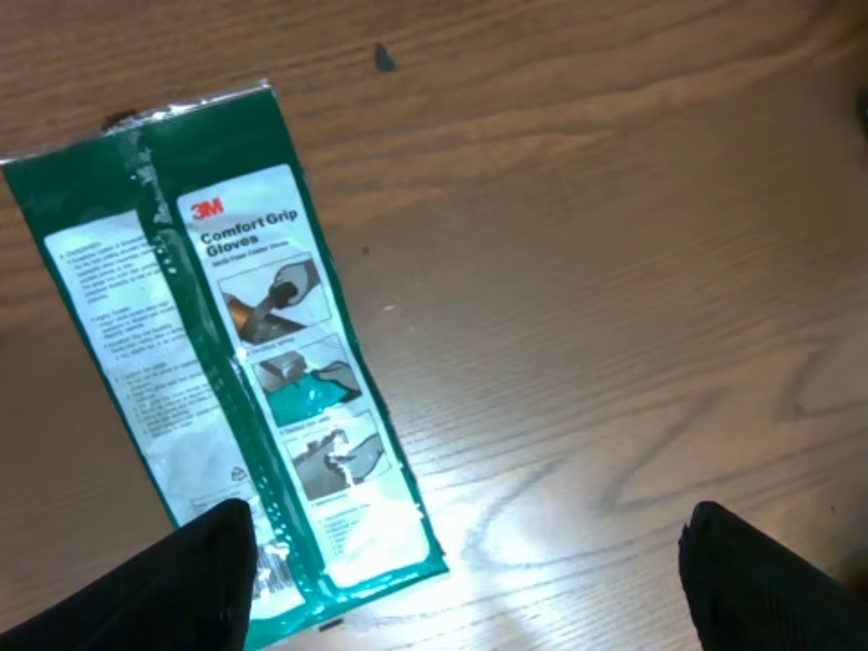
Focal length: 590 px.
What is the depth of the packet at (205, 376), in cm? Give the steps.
Actual span ≈ 13.3 cm
Opposite edges: (118, 409), (350, 323)
Span in the image = √((350 − 118)² + (409 − 323)²) = 247 px
Depth = focal length × actual span ÷ span in the image = 590 × 13.3 ÷ 247 = 31.8 cm
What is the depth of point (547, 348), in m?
0.36
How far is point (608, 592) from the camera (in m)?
0.40
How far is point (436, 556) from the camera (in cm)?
36.2
